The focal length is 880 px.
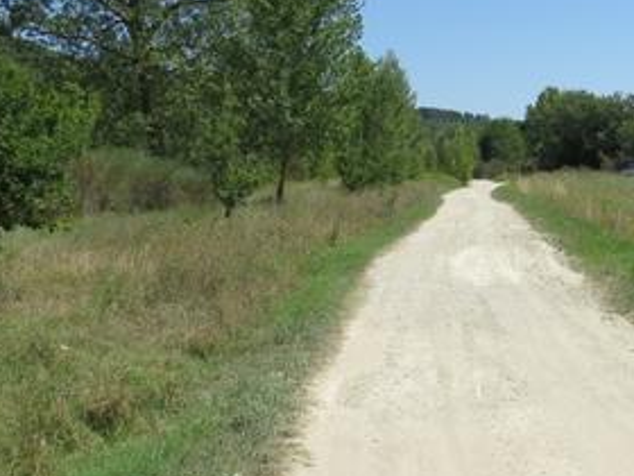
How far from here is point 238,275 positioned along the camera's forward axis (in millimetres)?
14169

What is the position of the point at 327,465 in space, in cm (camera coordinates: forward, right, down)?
(662, 10, 166)

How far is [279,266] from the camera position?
1629 cm

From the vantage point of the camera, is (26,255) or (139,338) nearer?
(139,338)

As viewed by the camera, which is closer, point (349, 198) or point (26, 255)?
point (26, 255)

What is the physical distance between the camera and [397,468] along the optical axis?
21.4 feet

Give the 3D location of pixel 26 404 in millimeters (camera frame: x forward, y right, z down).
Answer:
(7331, -2200, 1267)

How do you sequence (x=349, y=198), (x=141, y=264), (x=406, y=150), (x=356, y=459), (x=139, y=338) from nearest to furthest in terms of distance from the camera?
(x=356, y=459), (x=139, y=338), (x=141, y=264), (x=349, y=198), (x=406, y=150)

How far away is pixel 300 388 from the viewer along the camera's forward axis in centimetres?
881

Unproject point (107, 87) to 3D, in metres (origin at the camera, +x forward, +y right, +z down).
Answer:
(31.92, -7.18, -5.31)

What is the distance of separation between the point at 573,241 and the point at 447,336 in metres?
12.2

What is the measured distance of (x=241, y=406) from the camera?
794 centimetres

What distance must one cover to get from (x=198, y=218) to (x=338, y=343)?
1226cm

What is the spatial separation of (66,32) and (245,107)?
7360mm

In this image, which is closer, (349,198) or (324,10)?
(324,10)

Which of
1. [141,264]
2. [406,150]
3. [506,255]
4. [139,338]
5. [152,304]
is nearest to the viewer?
[139,338]

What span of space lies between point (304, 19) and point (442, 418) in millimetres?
20714

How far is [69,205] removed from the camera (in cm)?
1244

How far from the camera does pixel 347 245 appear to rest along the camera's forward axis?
22.2m

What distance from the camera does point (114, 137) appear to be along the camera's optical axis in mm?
30920

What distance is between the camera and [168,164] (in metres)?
29.5

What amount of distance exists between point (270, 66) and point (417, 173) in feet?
129

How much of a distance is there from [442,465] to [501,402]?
1.83 metres
